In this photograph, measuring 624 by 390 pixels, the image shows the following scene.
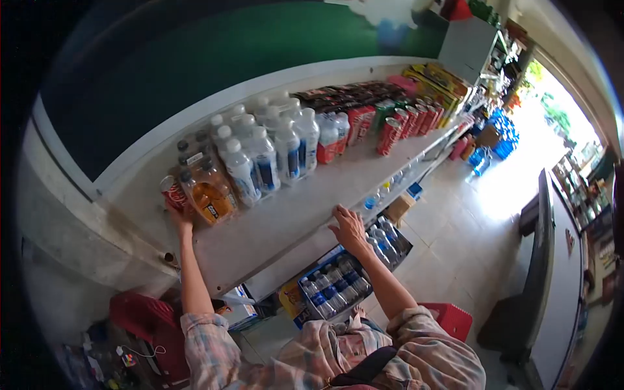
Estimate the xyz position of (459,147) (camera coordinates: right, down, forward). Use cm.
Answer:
(186.7, -82.6, 214.3)

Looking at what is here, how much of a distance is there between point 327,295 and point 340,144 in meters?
0.606

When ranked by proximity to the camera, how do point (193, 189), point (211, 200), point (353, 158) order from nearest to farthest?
point (193, 189), point (211, 200), point (353, 158)

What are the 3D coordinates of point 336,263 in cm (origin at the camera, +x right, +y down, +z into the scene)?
(6.3, 25.0, 88.8)

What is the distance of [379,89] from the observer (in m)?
0.668

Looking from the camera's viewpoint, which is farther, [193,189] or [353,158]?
[353,158]

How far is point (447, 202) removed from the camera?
6.671ft

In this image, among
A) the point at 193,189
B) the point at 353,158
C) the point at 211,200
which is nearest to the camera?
the point at 193,189

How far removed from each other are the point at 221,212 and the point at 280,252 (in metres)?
0.189

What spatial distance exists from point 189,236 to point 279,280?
523 millimetres

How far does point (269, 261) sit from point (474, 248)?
204.0 cm

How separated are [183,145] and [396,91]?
0.791 m

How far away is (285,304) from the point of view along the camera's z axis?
116.4 cm

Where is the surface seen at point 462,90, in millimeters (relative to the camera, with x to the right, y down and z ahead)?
(926, -787, 900)

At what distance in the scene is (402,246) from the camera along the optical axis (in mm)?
946

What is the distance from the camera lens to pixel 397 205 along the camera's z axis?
131.6 cm

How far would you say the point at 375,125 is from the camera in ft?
2.357

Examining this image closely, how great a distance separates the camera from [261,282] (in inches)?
33.00

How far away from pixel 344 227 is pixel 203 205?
0.346m

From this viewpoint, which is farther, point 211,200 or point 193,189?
point 211,200

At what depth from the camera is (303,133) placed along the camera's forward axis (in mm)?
474

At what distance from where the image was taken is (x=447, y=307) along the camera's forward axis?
0.883 m
